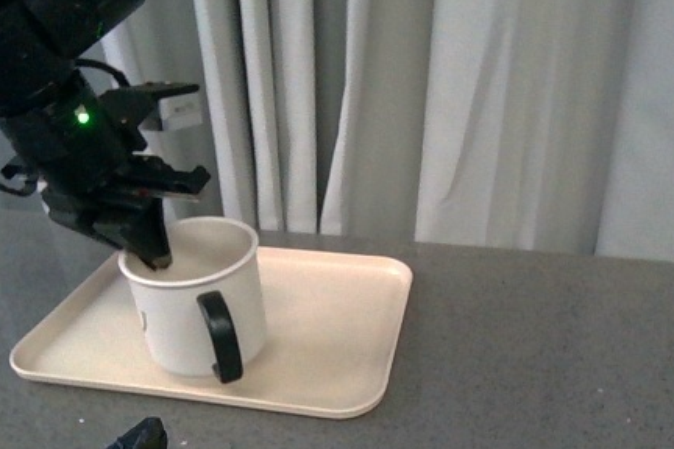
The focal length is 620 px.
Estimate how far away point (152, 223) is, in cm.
41.2
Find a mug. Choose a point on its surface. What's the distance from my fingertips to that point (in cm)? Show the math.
Where the fingertips would meet: pixel (422, 440), depth ≈ 10.0 cm
Mug: pixel (202, 309), depth ≈ 41.7 cm
Ahead = object depth - fingertip depth = 41.7 - 10.0 = 31.7 cm
Right of the fingertips ≈ -12.3 cm
Down from the fingertips ≈ -1.6 cm
Total distance = √(ahead² + right² + down²) = √(31.7² + (-12.3)² + (-1.6)²) = 34.0 cm
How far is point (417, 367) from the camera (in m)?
0.496
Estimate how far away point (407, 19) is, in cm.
56.9
